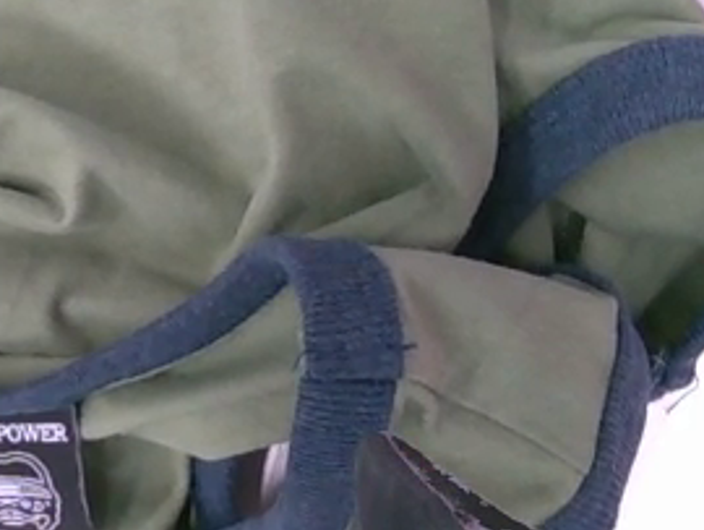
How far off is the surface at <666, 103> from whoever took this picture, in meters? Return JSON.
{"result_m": 0.191}
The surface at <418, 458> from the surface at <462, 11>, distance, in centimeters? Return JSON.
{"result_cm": 9.1}
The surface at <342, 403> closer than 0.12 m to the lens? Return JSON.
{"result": false}
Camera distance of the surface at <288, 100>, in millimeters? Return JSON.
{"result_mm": 190}
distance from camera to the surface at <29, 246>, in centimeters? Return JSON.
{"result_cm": 21.8}
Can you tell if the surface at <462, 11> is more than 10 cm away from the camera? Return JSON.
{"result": true}
